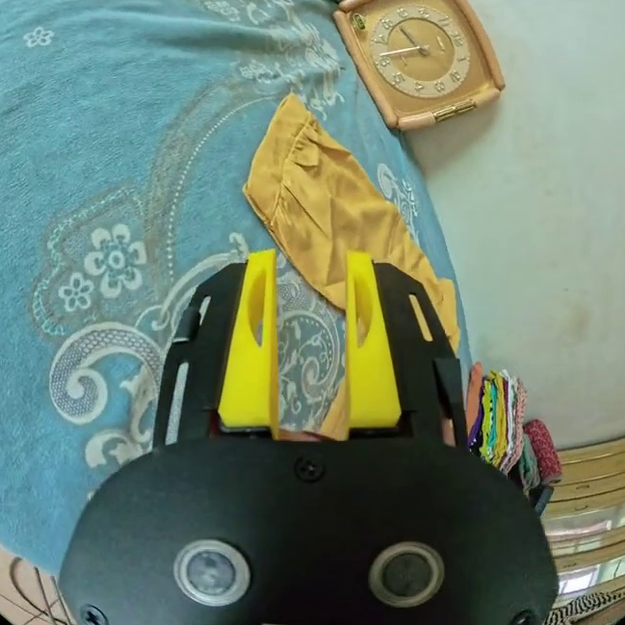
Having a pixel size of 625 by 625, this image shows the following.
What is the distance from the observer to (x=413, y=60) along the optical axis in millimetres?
555

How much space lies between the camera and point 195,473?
51 mm

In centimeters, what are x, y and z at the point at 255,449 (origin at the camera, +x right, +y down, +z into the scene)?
(-1.2, 3.1, 5.6)

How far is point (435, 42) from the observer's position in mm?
496

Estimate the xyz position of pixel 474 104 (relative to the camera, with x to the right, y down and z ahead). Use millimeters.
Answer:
(512, -613, 576)

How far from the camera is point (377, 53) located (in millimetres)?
565

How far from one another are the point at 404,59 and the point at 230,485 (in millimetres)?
999

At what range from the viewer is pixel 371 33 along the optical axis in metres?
0.52

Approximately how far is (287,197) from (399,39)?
0.75 metres

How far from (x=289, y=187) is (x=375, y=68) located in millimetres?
665

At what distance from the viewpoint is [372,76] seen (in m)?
0.61

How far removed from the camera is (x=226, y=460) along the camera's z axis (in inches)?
2.13

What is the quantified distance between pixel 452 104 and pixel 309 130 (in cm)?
60.6

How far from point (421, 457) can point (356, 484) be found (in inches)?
0.62

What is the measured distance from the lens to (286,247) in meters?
0.34

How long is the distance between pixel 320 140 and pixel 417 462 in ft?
1.59

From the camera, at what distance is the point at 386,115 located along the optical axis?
0.67m

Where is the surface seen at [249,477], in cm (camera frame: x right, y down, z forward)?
(-1.3, 3.6, 5.2)
